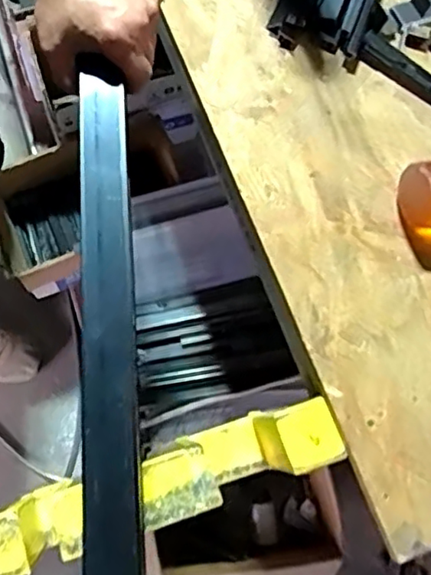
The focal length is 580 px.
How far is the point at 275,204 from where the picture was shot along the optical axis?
53.1 cm

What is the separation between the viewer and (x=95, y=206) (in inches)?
16.54

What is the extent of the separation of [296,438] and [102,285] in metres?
0.200

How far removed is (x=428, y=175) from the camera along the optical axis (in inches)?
19.62

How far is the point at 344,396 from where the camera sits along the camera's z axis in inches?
20.19

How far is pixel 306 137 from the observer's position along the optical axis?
548mm

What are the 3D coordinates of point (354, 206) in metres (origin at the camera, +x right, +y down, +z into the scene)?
(0.118, -0.077, 0.542)

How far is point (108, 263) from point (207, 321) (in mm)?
497

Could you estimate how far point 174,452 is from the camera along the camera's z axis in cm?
49.5

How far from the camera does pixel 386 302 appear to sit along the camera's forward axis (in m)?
0.532

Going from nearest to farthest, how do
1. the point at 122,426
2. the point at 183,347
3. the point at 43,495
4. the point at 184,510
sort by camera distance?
1. the point at 122,426
2. the point at 184,510
3. the point at 43,495
4. the point at 183,347

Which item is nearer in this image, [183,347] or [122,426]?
[122,426]

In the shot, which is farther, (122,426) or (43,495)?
(43,495)

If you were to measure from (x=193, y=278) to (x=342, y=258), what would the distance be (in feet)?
1.352

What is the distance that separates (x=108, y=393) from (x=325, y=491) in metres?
0.896

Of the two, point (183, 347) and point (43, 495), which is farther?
point (183, 347)

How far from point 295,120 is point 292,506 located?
0.892 metres

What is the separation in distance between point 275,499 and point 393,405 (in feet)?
2.524

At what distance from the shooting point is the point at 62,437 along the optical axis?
133.8 centimetres

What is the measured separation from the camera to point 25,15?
3.137 feet

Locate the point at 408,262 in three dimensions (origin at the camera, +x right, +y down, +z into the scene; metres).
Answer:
(0.157, -0.029, 0.541)

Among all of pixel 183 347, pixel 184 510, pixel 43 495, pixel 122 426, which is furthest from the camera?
pixel 183 347

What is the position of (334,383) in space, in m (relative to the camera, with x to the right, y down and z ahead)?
(0.086, 0.067, 0.513)
